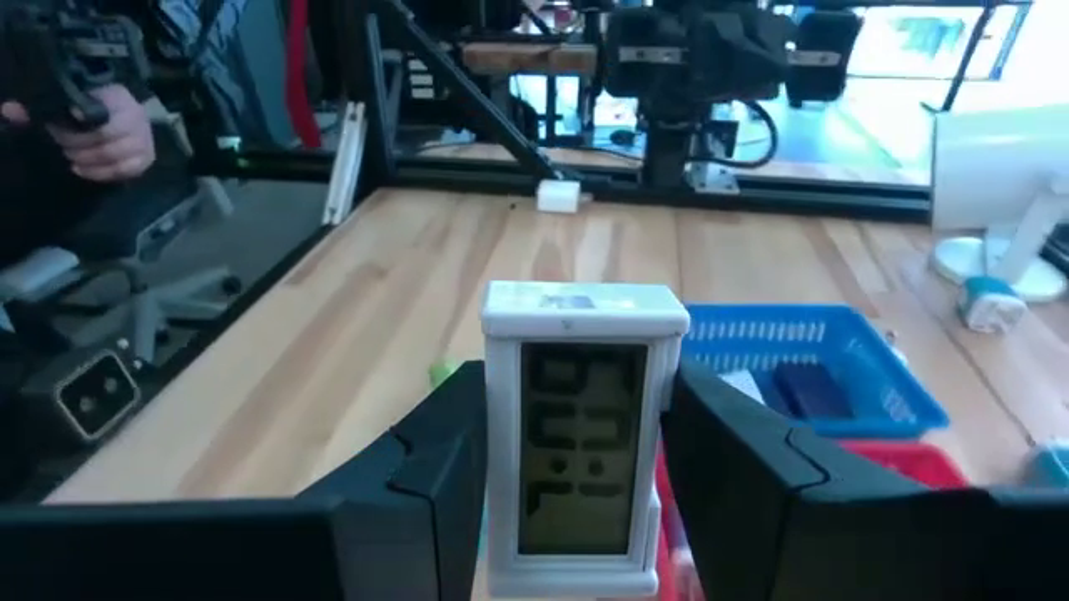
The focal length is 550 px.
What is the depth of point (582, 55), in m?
1.531
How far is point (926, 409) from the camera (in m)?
0.297
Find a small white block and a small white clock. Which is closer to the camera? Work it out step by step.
Small white block: at (558, 194), depth ≈ 63.0 cm
Small white clock: at (585, 339), depth ≈ 9.4 cm
Depths: 9.4 < 63.0
Answer: small white clock
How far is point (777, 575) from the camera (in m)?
0.061
